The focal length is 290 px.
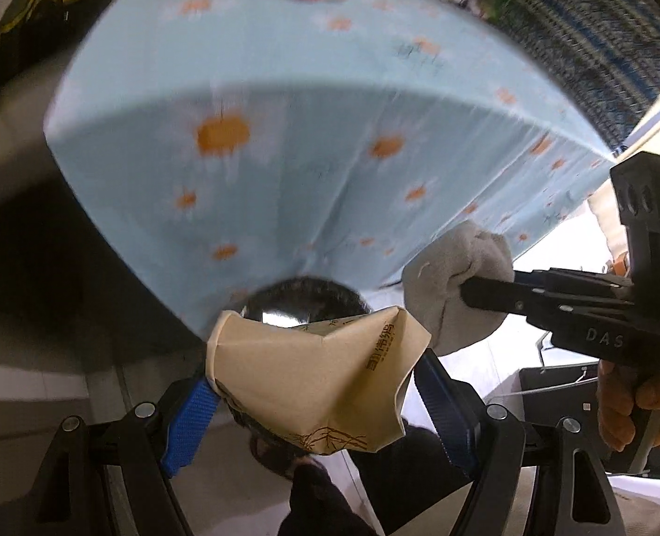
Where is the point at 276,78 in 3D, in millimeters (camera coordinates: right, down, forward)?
(-22, -81, 102)

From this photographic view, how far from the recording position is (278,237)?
0.840ft

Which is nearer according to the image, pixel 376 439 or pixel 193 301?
pixel 376 439

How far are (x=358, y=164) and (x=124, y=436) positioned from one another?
191 millimetres

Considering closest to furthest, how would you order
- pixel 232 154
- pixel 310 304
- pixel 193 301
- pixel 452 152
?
pixel 232 154, pixel 452 152, pixel 193 301, pixel 310 304

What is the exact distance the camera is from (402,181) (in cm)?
22.8

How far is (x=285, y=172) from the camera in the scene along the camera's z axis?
0.548 ft

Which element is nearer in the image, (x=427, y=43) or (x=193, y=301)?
(x=427, y=43)

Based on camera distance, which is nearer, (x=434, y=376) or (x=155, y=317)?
(x=434, y=376)

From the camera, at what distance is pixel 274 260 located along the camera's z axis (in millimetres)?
312

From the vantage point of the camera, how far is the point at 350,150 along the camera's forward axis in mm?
167

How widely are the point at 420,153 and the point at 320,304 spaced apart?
12.18 inches

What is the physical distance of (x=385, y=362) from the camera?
95 millimetres

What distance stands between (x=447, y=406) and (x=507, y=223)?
0.562 meters

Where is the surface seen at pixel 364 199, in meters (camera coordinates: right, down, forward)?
(0.030, -0.059, 0.240)

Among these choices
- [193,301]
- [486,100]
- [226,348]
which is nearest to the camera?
[226,348]

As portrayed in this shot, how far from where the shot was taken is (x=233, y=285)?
32.5 cm

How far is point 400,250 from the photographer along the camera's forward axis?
41.6cm

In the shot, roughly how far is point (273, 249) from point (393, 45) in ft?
0.690

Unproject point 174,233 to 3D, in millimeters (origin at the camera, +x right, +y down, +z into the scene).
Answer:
(-104, -24, 173)

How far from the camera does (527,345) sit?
1215 millimetres

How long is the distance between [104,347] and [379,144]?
0.983m

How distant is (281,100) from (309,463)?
91.8 centimetres
